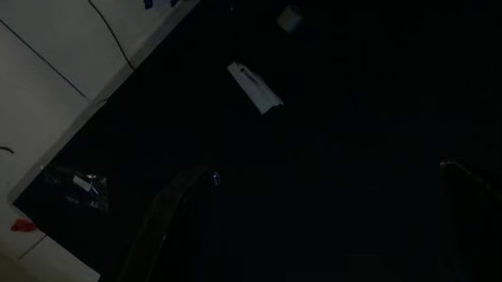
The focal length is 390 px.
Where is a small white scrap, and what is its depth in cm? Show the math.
Pixel: (262, 96)
Edge pixels: (236, 63), (271, 107)
Span in pixels = √((271 - 236)² + (107 - 63)²) = 56 px
True span ≈ 7.1 cm
Depth = focal length × true span / span in pixels = 390 × 7.1 / 56 = 49.4 cm
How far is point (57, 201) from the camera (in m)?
0.632
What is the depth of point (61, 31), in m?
0.510
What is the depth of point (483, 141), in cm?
48.2
